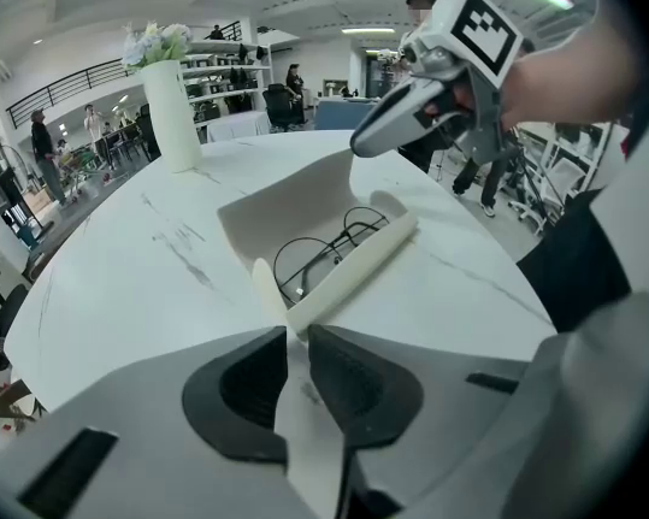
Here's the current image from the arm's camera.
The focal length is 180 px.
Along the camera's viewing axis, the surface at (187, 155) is 28.6 centimeters out.
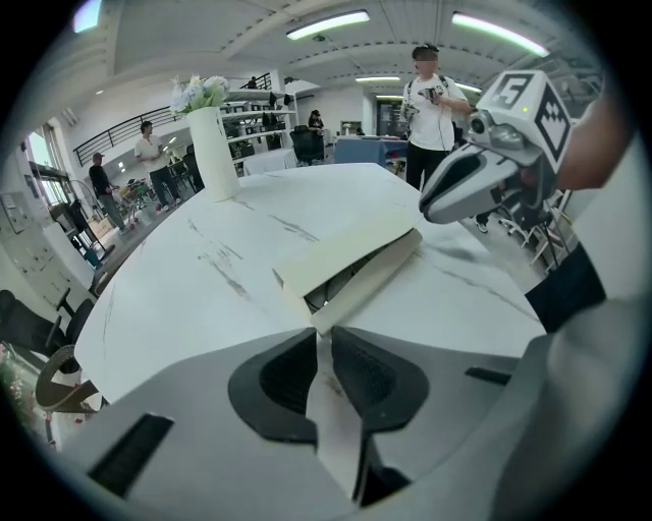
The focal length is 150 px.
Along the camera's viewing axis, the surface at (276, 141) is 324.5 centimeters out.
